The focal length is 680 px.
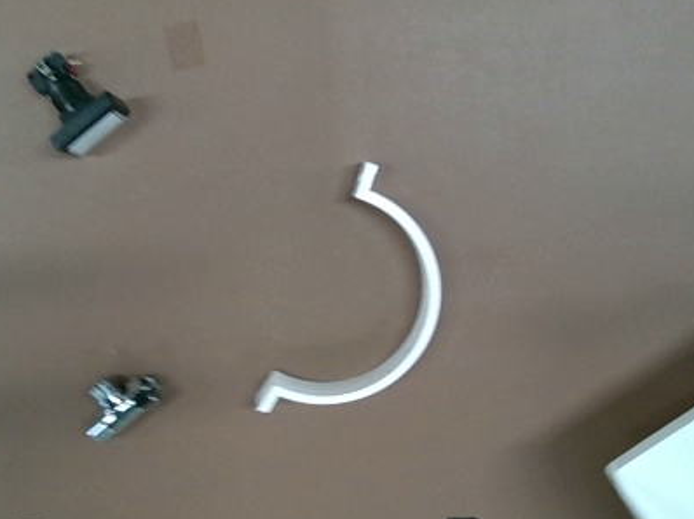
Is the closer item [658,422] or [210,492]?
[210,492]

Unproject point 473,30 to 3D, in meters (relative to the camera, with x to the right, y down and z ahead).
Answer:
(0.086, -0.157, 0.475)

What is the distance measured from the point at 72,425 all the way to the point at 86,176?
0.610 feet

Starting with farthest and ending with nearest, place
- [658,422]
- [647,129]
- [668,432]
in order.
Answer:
[658,422]
[647,129]
[668,432]

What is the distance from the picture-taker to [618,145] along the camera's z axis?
1.644ft

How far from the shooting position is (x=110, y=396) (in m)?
0.473

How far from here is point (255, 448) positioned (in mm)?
506

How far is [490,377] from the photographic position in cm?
51.9

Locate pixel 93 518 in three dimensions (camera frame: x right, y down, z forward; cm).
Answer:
(-19.6, 20.0, 50.0)

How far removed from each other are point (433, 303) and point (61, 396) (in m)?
0.281

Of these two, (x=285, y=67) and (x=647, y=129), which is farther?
(x=647, y=129)

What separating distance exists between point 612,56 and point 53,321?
17.29 inches

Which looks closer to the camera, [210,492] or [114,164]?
[114,164]

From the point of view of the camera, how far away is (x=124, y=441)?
19.43 inches

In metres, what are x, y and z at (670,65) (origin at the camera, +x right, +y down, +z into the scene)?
(0.226, -0.136, 0.496)

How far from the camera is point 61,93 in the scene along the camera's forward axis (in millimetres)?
433

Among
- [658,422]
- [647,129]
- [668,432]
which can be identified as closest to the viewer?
[668,432]

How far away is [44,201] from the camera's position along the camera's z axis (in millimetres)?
458

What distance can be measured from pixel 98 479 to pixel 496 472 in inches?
12.11

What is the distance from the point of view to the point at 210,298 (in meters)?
0.484

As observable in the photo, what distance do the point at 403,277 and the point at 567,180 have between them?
137mm

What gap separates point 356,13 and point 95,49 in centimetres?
17.8

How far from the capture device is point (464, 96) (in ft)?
1.582
